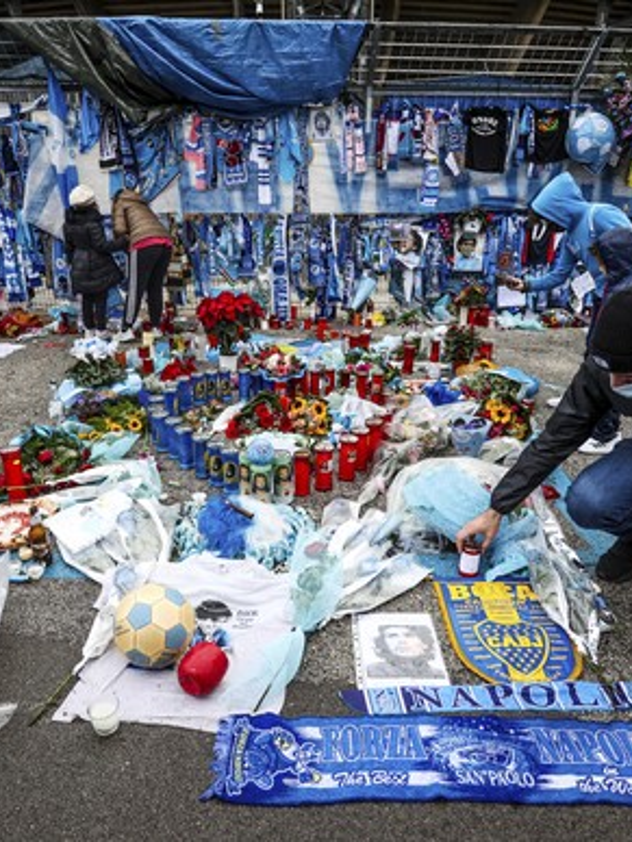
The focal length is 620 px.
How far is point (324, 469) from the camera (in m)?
3.87
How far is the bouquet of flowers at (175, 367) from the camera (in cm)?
534.4
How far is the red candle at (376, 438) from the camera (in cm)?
420.7
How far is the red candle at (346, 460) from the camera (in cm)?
398.2
